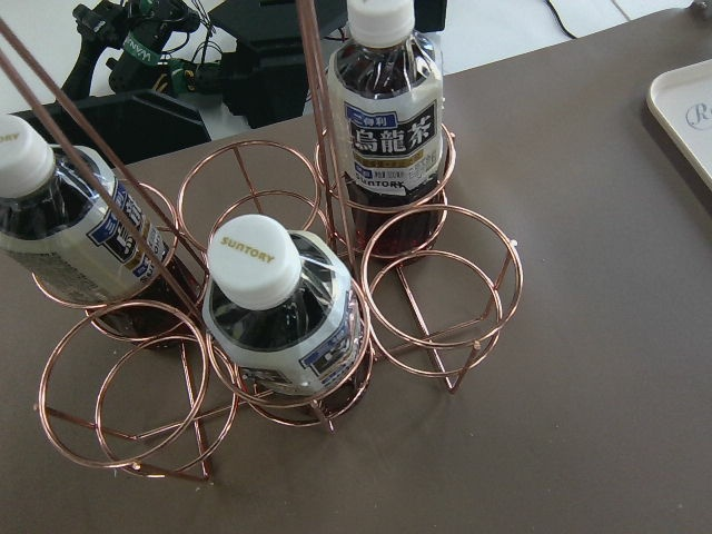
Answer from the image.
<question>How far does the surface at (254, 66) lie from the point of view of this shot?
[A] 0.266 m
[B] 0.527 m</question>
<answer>[B] 0.527 m</answer>
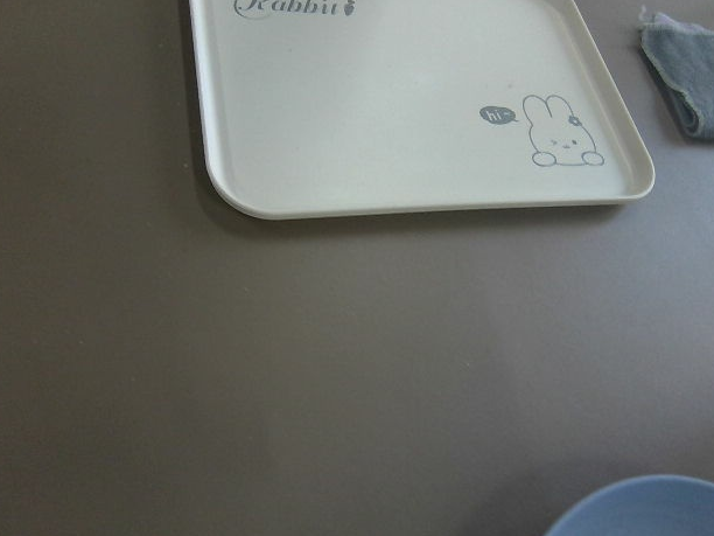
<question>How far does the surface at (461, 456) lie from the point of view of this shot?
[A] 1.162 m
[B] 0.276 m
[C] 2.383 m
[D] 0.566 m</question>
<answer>[B] 0.276 m</answer>
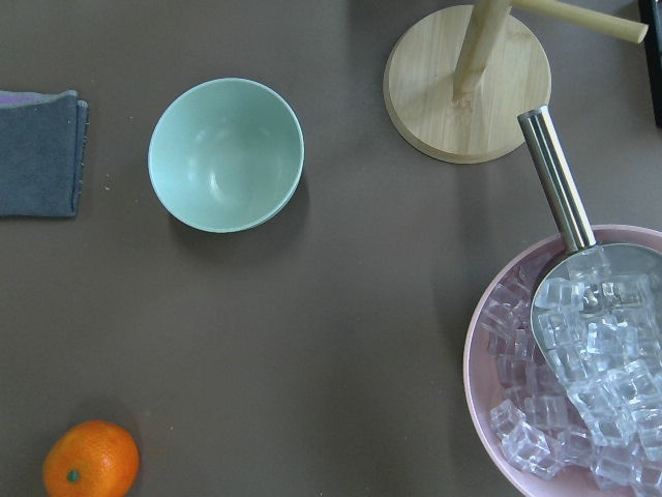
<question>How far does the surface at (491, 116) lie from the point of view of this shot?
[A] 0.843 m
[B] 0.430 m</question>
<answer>[B] 0.430 m</answer>
